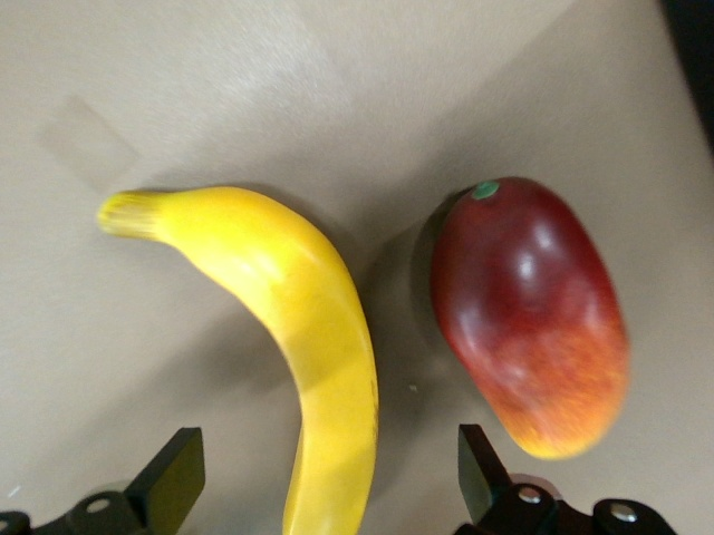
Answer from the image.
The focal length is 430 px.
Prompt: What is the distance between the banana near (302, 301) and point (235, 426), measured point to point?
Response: 8.8 centimetres

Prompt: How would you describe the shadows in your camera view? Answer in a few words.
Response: Soft, with blurry edges

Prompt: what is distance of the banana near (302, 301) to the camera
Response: 15.7 centimetres

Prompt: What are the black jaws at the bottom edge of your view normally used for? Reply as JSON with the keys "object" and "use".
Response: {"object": "gripper jaws", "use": "grasping and holding objects"}

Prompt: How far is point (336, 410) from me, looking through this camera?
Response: 16.9 centimetres

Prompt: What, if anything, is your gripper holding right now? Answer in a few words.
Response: Nothing

